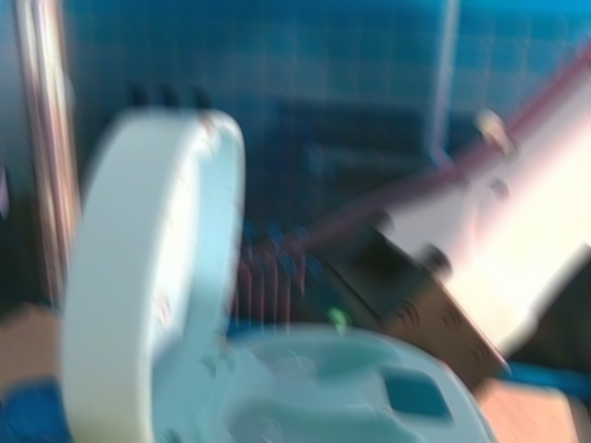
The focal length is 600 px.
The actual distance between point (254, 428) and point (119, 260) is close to 28 mm.
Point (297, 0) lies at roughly 686 mm from the camera.
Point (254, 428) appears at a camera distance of 75 mm.
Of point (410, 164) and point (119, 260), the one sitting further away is point (410, 164).
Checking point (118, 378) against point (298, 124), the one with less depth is point (118, 378).
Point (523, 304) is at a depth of 222 mm.
